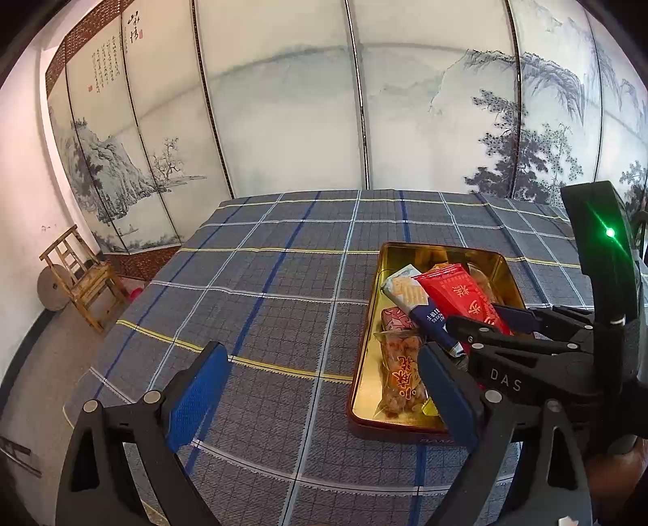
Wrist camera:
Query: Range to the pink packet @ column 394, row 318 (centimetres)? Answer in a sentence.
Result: The camera sees the pink packet @ column 394, row 318 at a depth of 25.4 cm.
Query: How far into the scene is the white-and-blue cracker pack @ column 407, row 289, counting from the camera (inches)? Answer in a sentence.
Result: The estimated depth of the white-and-blue cracker pack @ column 407, row 289 from the camera is 10.3 in.
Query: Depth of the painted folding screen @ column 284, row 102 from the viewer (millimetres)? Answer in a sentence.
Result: In this image, the depth of the painted folding screen @ column 284, row 102 is roughly 616 mm.
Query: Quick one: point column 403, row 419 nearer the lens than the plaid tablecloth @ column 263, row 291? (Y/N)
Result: Y
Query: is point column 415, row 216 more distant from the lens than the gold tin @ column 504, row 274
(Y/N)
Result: Y
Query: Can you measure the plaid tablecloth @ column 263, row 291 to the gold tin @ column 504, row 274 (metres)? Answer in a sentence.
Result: A string stretched from the plaid tablecloth @ column 263, row 291 to the gold tin @ column 504, row 274 would measure 0.336 m.
